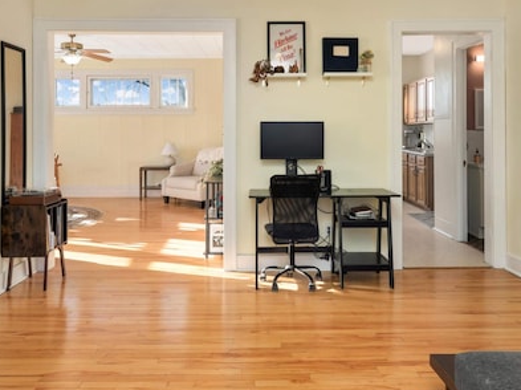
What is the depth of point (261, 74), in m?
4.598
